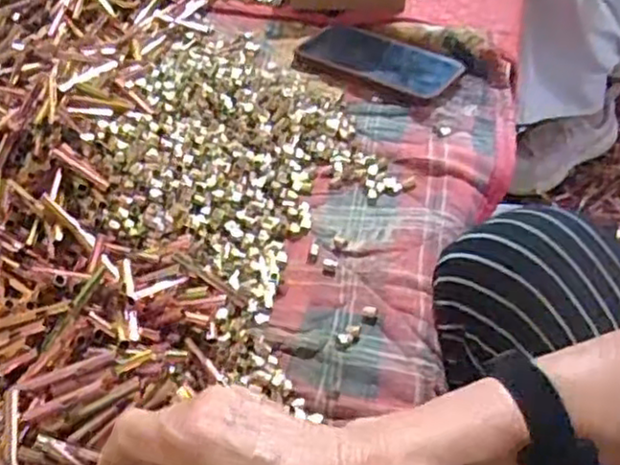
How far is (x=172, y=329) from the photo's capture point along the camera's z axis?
0.431 metres

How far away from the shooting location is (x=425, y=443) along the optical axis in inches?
12.86

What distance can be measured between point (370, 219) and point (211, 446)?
23.9 cm

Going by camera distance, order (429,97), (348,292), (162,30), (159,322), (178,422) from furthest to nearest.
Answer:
(162,30)
(429,97)
(348,292)
(159,322)
(178,422)

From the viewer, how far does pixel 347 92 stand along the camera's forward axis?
0.612 m

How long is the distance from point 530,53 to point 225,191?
21.55 inches

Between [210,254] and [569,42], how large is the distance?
636 millimetres

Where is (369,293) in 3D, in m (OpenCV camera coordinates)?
(0.040, 0.041, 0.463)

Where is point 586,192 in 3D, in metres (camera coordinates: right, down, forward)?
(0.460, -0.069, 1.127)

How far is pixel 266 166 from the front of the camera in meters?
0.538

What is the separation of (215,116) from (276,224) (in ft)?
0.382

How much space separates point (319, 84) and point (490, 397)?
35.9 centimetres

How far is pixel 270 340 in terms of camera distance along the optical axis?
17.26 inches

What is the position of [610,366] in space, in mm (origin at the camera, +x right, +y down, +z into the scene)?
(147, 65, 340)

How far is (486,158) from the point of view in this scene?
1.801ft

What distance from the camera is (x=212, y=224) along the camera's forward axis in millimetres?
488

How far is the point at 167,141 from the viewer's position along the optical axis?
50.6 cm

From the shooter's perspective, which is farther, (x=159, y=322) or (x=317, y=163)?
(x=317, y=163)

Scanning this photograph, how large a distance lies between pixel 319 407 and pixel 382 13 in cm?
44.2

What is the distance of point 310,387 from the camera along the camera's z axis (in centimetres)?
42.2

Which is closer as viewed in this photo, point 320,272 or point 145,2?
point 320,272

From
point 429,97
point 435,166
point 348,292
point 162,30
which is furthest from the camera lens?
point 162,30

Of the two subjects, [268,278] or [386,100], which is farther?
[386,100]
